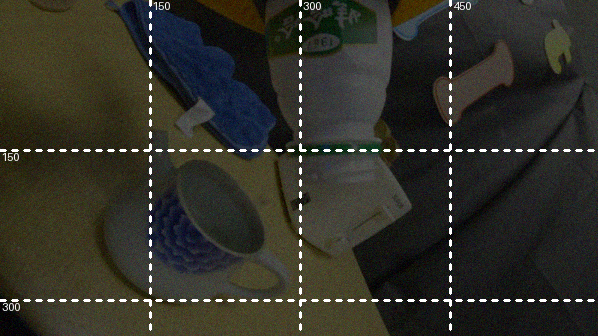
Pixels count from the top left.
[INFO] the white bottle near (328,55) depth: 3 inches
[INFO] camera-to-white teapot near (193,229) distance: 4 inches
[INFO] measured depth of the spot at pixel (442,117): 20 inches
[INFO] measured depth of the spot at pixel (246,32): 16 inches
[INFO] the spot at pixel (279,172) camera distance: 18 inches
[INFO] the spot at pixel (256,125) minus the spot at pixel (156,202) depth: 11 inches
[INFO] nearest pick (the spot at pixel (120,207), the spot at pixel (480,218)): the spot at pixel (120,207)
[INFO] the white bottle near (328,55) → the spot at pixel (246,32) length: 17 inches
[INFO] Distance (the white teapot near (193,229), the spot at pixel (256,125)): 12 inches
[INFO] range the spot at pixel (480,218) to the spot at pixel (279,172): 17 inches
